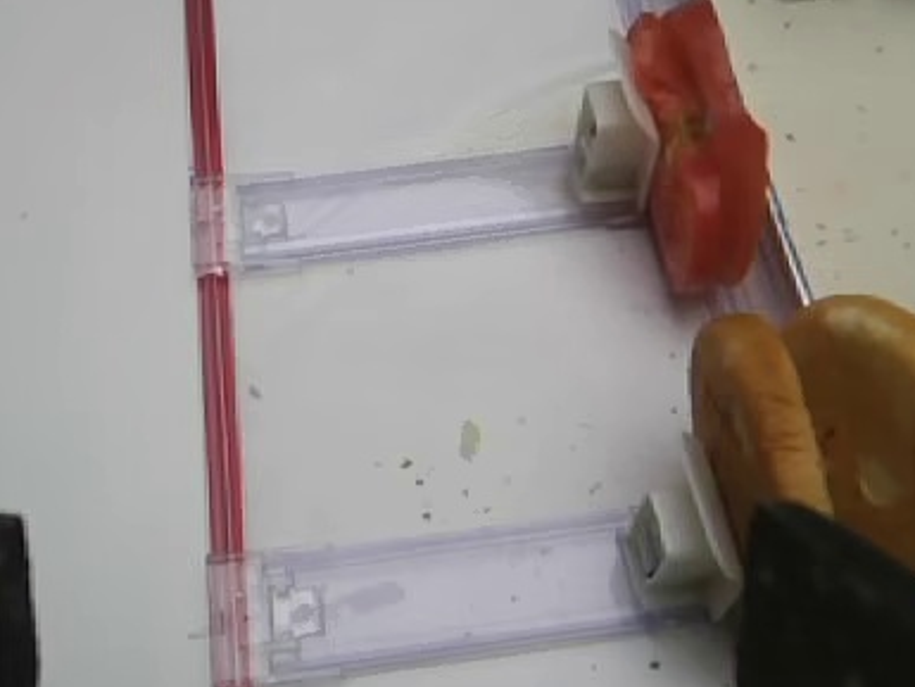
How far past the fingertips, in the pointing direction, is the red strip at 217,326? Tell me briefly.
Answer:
Around 25.7 cm to go.
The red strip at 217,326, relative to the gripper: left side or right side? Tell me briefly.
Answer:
Left, as far as I can tell.
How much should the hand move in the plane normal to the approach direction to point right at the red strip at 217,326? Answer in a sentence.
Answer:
It's 5.3 cm to the left and 7.3 cm down in the gripper's frame.
